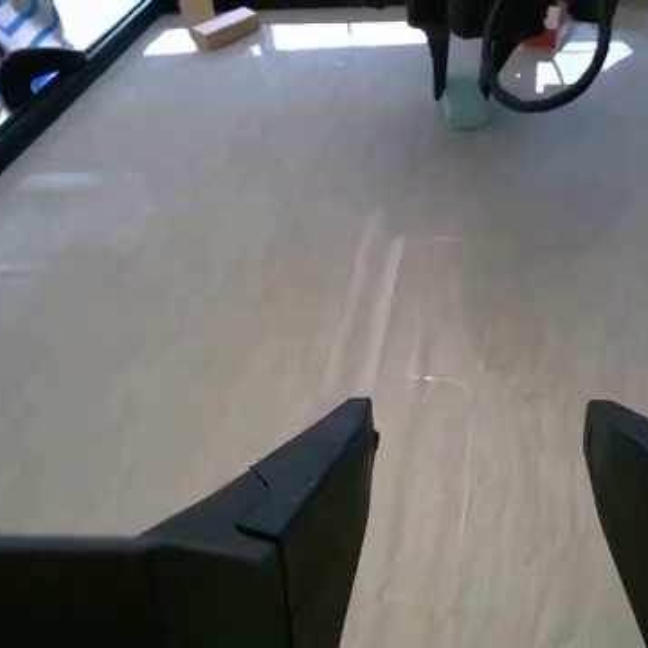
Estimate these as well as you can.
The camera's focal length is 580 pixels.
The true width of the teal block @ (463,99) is 0.036 m.
